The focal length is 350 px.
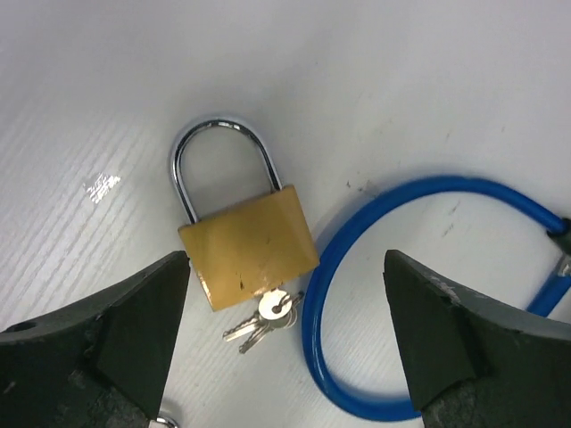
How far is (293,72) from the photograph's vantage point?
19.5 centimetres

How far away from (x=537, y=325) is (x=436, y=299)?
2.6 centimetres

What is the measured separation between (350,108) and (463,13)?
0.323 feet

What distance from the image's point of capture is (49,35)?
0.526 feet

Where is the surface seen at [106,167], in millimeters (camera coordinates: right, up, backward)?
(-94, 23, -176)

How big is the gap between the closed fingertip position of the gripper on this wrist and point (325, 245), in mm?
73

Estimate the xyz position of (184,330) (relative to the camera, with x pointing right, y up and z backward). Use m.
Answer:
(-0.062, -0.068, -0.201)

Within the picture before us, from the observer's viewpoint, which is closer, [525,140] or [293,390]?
[293,390]

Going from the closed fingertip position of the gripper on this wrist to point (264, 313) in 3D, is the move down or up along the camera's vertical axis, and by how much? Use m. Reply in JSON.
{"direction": "down", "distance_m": 0.041}

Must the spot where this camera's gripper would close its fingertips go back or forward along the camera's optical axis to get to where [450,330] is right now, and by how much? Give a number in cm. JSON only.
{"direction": "back", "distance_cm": 6.2}

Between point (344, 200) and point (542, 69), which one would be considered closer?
point (344, 200)

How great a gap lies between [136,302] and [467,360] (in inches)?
3.41

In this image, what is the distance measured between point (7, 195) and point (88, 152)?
42 millimetres

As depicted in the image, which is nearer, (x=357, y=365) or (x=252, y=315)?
(x=252, y=315)

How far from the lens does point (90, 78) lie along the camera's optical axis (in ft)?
0.550

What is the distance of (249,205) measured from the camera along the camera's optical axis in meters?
0.185

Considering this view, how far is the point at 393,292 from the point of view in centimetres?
13.3

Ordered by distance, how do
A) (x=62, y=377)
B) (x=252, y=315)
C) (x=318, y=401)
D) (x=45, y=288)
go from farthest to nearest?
(x=318, y=401)
(x=252, y=315)
(x=45, y=288)
(x=62, y=377)

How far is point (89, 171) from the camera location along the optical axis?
0.174 meters

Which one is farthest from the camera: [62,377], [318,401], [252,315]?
[318,401]

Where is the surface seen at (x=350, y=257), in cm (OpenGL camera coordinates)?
(3.8, -2.8, -22.5)

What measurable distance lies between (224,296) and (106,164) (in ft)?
0.301

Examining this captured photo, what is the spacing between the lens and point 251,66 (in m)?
0.188

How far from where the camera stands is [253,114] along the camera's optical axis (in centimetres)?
19.2

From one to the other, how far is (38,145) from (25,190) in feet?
0.075

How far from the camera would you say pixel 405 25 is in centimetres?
20.9

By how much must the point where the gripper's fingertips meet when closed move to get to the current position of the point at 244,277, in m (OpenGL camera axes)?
(-0.023, -0.016, -0.041)
